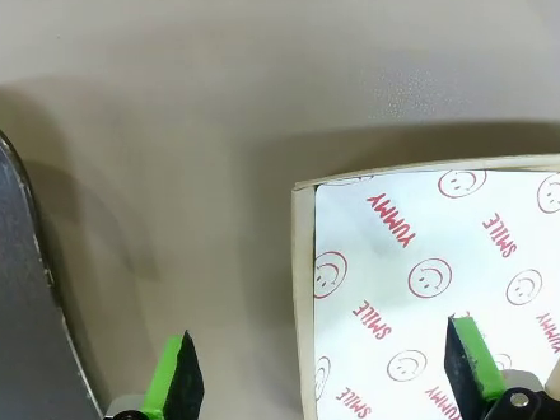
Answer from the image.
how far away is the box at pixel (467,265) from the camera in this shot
~16.8 cm

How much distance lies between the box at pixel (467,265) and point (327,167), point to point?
~6.8 cm

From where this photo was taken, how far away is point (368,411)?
~19.3 cm

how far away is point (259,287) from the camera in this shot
~17.2 cm

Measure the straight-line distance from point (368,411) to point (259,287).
~8.1 cm

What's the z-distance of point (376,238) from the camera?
~16.3 cm

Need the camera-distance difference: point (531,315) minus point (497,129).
~2.5 cm

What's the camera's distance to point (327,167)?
~15.6 cm

